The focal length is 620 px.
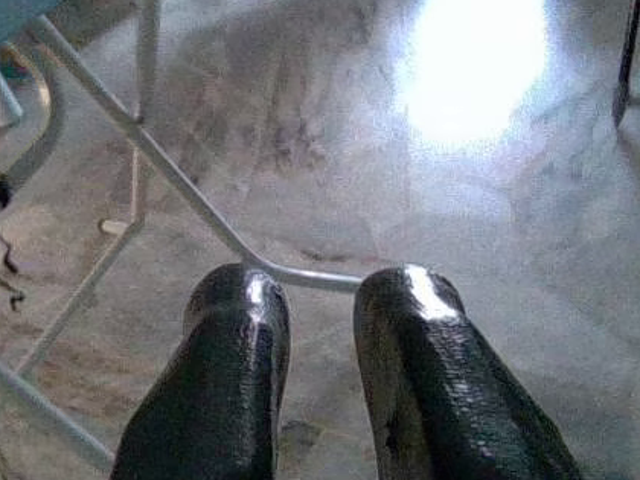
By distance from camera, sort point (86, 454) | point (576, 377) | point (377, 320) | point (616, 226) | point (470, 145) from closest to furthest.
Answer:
1. point (377, 320)
2. point (86, 454)
3. point (576, 377)
4. point (616, 226)
5. point (470, 145)

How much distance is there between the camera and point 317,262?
106.9cm

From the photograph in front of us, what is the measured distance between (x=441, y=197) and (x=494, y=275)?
0.20m

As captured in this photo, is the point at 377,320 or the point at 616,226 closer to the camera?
the point at 377,320

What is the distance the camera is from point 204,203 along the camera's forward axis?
841 millimetres

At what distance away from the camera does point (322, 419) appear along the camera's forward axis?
857 mm

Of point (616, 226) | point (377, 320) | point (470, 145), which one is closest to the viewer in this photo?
point (377, 320)

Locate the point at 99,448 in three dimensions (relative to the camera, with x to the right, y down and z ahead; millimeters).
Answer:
(-247, 235, 671)

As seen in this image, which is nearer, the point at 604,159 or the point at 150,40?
the point at 150,40

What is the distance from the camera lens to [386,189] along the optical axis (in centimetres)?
117.7

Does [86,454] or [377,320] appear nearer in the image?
[377,320]

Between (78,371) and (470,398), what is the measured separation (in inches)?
39.89

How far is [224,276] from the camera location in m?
0.10

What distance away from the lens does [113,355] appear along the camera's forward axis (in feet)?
3.23

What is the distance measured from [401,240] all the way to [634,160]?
1.457 ft

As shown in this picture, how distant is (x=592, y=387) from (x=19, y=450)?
2.700 feet

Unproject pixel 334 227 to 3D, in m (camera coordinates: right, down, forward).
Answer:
(0.025, -0.021, 1.122)

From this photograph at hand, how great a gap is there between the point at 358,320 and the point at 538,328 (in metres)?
0.88

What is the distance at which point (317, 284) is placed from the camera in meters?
0.93

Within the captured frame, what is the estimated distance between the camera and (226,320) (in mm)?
83

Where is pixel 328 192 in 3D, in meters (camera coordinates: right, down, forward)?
(0.014, -0.089, 1.194)

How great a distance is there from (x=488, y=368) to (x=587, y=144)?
1232mm

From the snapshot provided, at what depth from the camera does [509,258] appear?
1.01m
